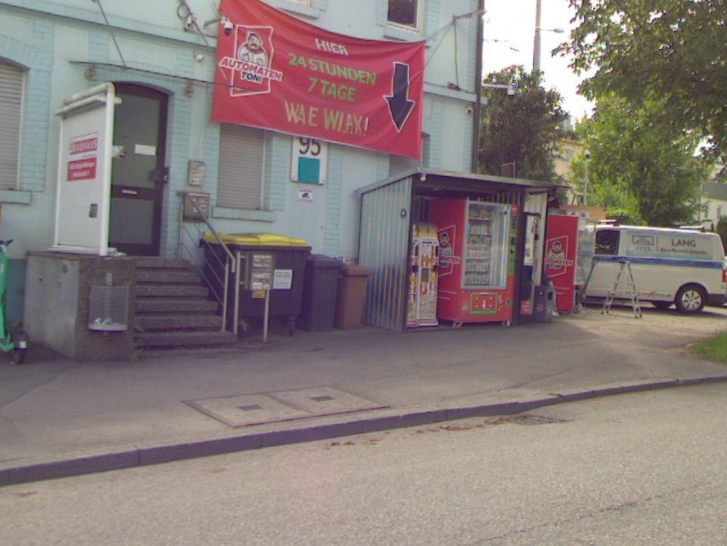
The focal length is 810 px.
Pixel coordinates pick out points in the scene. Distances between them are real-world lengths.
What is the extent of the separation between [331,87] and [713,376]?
6638 mm

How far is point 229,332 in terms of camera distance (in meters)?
10.2

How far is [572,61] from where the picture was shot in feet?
49.8

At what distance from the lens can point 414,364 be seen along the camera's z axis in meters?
9.26

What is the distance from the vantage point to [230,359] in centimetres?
891

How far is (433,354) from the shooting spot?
10028mm

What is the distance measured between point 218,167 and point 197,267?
1462 mm

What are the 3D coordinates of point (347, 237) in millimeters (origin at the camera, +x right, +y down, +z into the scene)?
(-267, -548, 13057)

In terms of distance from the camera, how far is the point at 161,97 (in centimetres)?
1098

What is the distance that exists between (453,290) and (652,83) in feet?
16.7

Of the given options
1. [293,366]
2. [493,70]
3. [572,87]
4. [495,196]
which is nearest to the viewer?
[293,366]

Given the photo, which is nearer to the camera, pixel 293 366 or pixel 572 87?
pixel 293 366

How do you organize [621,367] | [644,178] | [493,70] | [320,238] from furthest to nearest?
1. [644,178]
2. [493,70]
3. [320,238]
4. [621,367]

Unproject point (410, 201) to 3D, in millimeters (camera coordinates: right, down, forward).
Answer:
(806, -1179, 13855)

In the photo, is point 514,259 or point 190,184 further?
point 514,259

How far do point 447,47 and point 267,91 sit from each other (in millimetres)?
4054

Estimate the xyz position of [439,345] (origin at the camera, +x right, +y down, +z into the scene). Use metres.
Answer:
(1.00, 0.91, 10.76)

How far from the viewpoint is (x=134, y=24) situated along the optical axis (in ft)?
34.3

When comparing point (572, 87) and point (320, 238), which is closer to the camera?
point (320, 238)

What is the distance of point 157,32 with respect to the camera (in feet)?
34.9

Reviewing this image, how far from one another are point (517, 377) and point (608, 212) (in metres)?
15.0

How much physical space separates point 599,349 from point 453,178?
326 cm

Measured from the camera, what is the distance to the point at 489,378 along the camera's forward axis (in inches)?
356
